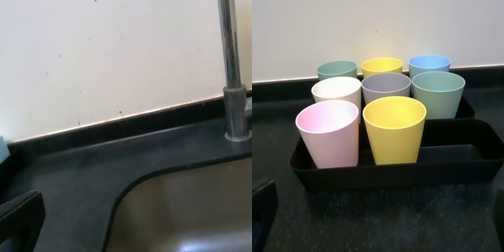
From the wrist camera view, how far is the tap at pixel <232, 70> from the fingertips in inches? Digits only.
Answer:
13.7
